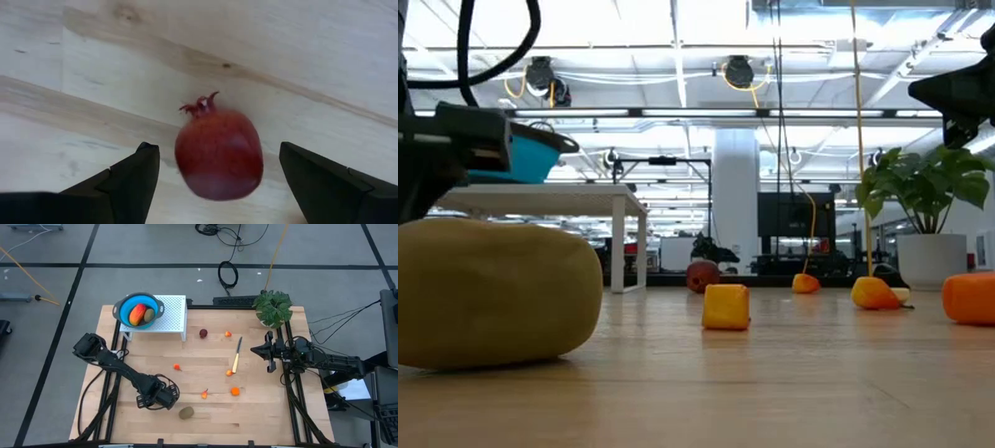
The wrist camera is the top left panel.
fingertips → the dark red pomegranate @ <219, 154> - 0.015 metres
